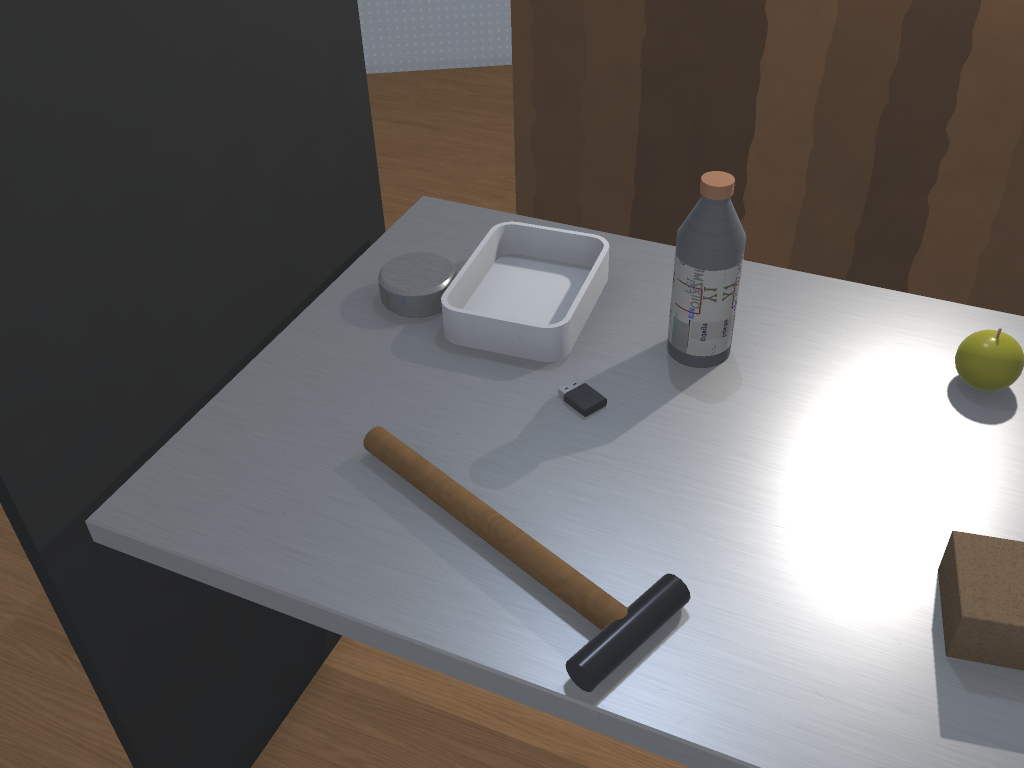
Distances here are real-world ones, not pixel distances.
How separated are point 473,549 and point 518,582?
0.051m

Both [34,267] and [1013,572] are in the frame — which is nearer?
[1013,572]

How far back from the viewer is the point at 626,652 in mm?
715

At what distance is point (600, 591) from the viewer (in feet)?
2.460

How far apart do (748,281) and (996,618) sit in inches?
19.94

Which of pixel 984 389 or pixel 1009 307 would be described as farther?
pixel 1009 307

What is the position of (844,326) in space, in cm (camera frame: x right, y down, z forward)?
(34.7, -6.0, 104.1)

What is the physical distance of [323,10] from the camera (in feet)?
3.644

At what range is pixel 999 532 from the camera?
32.14 inches

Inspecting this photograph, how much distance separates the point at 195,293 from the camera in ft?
3.367

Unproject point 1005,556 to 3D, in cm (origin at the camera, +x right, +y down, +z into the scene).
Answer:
(36.4, 12.7, 73.6)

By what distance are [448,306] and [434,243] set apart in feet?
0.658

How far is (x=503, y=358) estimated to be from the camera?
3.327 ft

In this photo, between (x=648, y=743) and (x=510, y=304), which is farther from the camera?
(x=510, y=304)

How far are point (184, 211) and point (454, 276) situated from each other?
0.926 ft

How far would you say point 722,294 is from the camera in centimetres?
93.9

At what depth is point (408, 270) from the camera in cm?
108.2

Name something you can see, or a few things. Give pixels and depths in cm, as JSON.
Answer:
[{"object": "can", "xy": [415, 283], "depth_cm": 106.2}, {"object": "bottle", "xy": [706, 276], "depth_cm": 92.5}]
